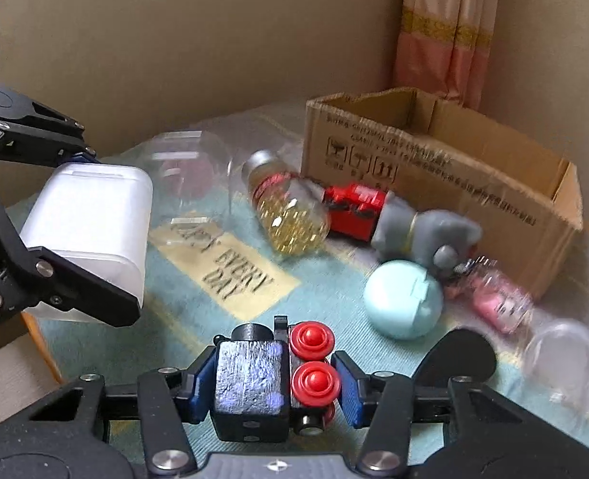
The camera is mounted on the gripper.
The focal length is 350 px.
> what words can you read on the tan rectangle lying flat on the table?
"every day", in dark capital letters
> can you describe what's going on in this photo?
a black gripper at the bottom has a dark blocky item with red round parts between its jaws, and another black gripper on the left is by a white rounded object. behind them is a table with a mix of things on it, including a bottle of yellowish liquid, a teal ball, some clear containers and an open cardboard box. there's a plain wall and a bit of reddish curtain at the back.
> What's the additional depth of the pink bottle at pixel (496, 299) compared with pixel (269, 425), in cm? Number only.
10.8
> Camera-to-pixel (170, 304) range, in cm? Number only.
21.0
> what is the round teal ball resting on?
it's resting on the blue-green tabletop surface.
